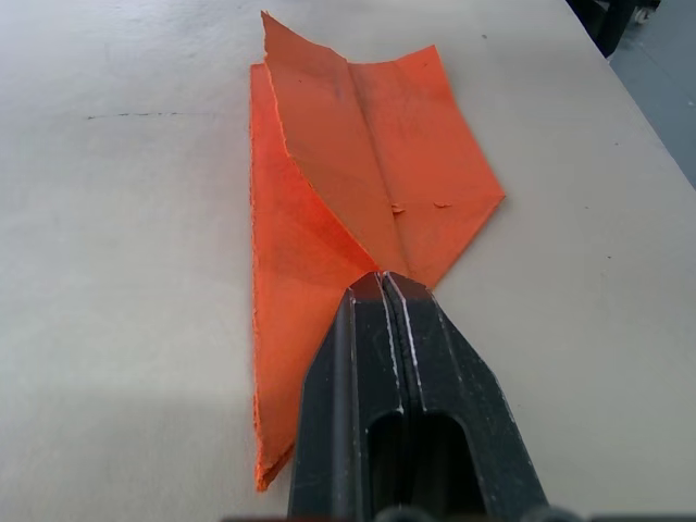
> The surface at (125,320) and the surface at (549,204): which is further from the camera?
surface at (549,204)
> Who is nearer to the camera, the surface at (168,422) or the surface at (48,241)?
surface at (168,422)
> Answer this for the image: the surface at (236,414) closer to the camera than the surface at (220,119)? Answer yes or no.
Yes.
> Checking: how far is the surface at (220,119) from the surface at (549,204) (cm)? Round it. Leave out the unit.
11
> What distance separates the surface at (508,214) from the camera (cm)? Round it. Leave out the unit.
12
